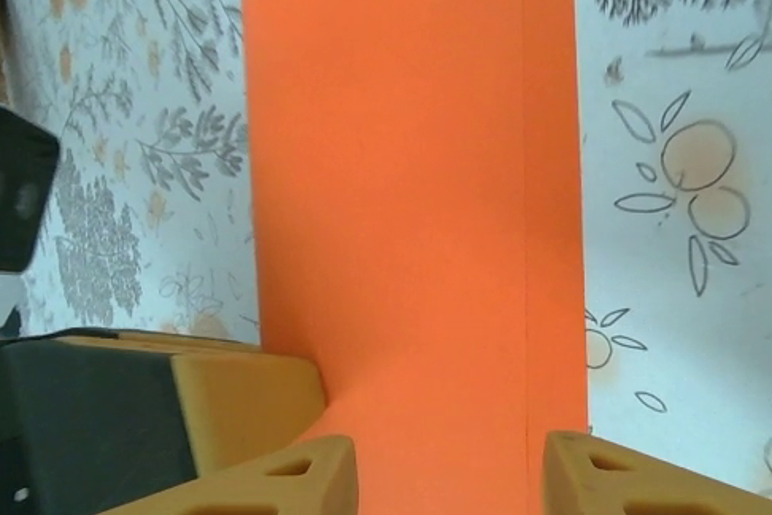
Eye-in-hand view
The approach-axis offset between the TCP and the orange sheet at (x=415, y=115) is 7.5 centimeters.
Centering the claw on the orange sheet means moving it 0.8 centimeters to the left and 3.3 centimeters up.
